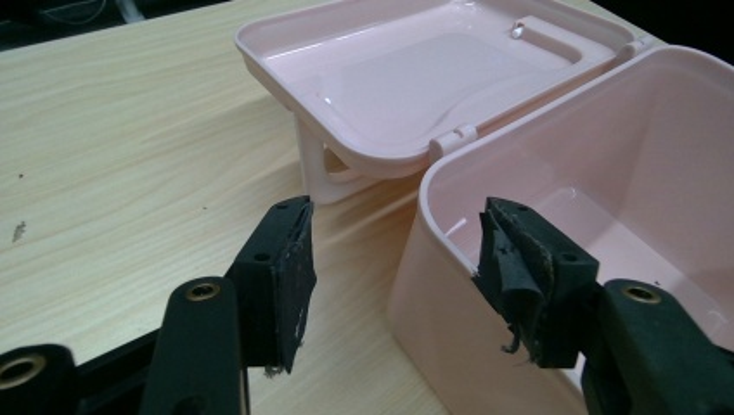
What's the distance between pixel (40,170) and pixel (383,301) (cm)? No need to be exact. 27 cm or so.
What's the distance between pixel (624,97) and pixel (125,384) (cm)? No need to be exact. 28 cm or so.
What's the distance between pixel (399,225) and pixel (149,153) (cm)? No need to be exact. 20 cm or so.
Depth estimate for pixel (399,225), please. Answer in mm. Somewhere near 280 mm.
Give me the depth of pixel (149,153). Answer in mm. I'd say 296 mm.
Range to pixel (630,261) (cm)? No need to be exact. That's 28 cm.
